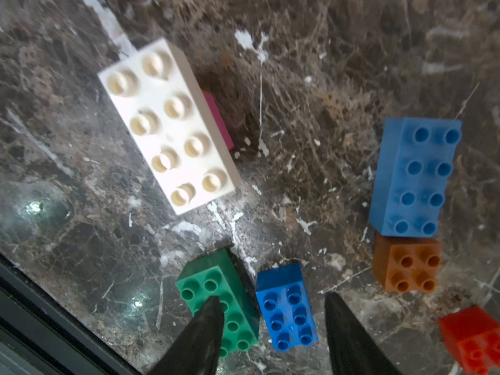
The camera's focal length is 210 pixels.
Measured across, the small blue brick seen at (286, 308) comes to 3.1 centimetres.
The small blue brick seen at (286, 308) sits 13.9 centimetres from the camera.
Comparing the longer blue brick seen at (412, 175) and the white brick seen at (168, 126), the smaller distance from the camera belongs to the white brick.
